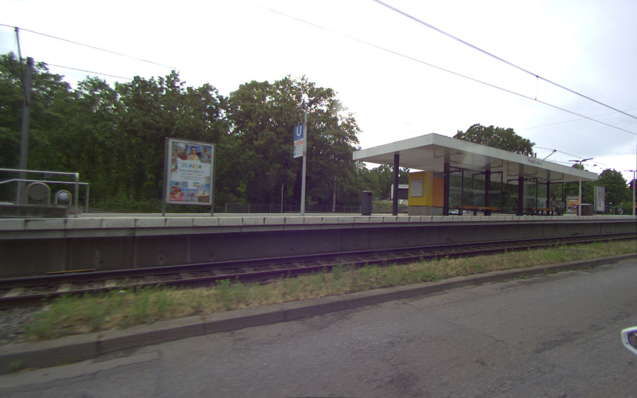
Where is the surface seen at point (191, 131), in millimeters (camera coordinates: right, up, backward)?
(-11810, 6162, -29750)

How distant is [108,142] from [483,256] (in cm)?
3716

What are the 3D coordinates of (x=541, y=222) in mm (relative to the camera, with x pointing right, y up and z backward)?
(12031, -1089, -17828)

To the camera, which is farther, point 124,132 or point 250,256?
point 124,132

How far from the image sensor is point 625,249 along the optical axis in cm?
1077

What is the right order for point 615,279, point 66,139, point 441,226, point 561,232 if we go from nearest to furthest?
1. point 615,279
2. point 441,226
3. point 561,232
4. point 66,139

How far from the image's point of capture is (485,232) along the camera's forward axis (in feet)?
49.7

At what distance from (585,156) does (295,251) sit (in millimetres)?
25741

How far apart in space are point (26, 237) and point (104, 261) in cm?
149

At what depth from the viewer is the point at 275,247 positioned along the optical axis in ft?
31.5

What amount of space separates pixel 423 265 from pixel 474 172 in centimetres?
1467

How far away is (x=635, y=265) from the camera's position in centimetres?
837

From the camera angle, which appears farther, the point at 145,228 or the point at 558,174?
the point at 558,174

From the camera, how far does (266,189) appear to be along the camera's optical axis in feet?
125

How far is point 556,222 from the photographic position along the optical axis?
1867 centimetres

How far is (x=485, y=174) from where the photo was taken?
61.0 ft

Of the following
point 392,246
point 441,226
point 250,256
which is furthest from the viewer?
point 441,226

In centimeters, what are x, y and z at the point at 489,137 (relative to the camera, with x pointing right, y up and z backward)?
(2701, 984, -5247)

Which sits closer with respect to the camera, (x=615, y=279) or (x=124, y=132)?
(x=615, y=279)

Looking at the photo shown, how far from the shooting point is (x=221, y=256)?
28.8ft

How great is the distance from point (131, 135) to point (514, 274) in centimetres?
3810

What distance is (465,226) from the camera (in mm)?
14376

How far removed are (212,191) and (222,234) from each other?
2.36 meters
